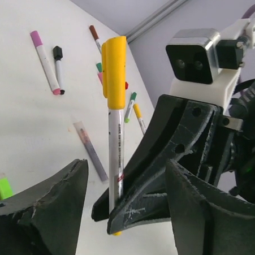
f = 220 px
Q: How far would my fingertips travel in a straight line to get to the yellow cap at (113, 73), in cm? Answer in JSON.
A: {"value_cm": 6}
